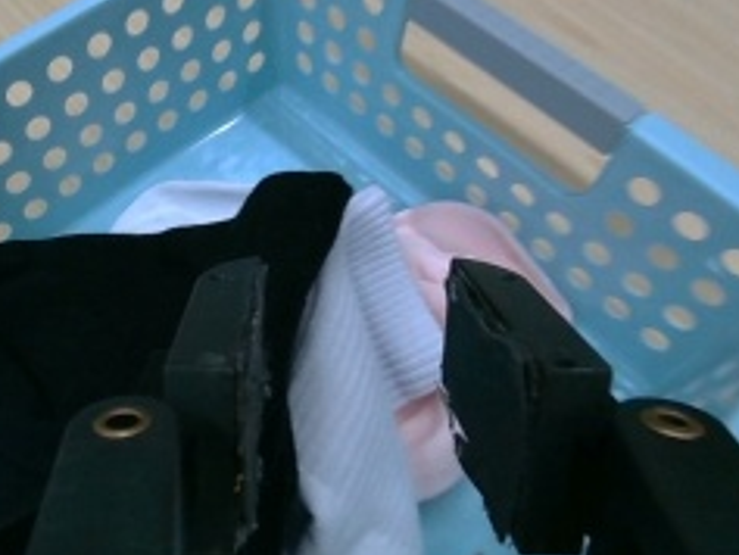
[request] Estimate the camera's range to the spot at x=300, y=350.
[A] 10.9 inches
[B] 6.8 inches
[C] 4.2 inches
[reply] B
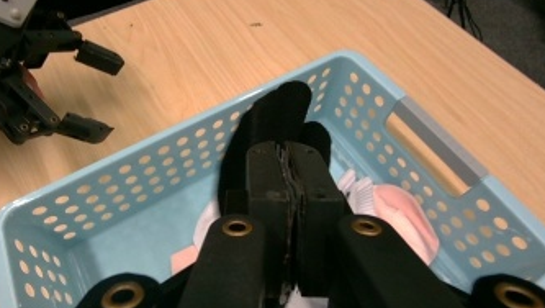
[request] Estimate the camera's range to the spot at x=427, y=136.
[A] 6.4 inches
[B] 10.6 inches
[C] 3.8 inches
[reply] B
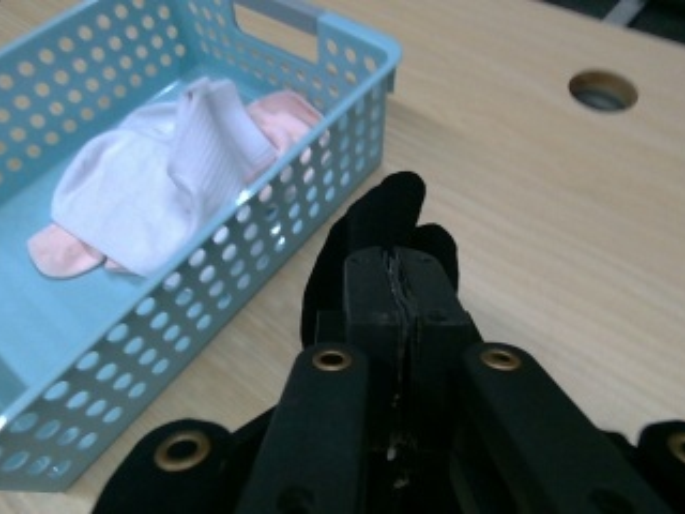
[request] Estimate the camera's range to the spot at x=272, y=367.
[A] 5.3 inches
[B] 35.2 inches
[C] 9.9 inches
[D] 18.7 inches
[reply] C
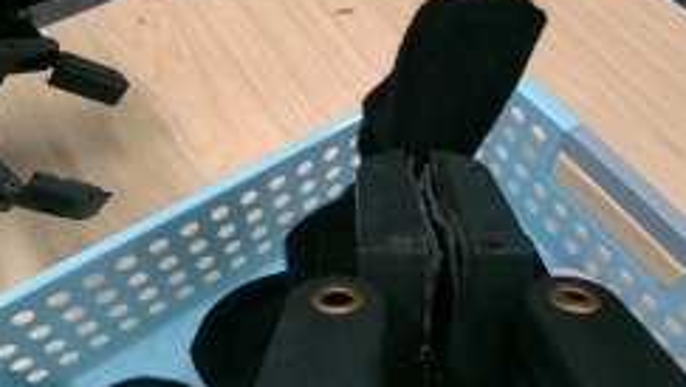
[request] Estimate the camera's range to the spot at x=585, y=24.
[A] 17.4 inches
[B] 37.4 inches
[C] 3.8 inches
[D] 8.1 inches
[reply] A
